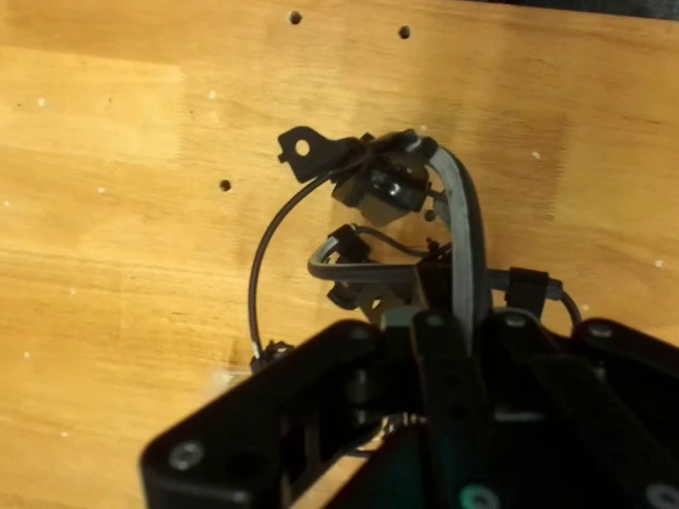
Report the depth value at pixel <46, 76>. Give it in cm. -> Depth: 42.2 centimeters.
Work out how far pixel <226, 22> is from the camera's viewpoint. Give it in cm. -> 38.9 centimeters from the camera.
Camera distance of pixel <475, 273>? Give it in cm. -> The depth is 14.4 centimeters.
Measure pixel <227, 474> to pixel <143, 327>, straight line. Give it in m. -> Around 0.381 meters, point to point.
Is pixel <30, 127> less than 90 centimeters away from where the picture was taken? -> yes
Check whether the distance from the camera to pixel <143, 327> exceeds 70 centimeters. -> no
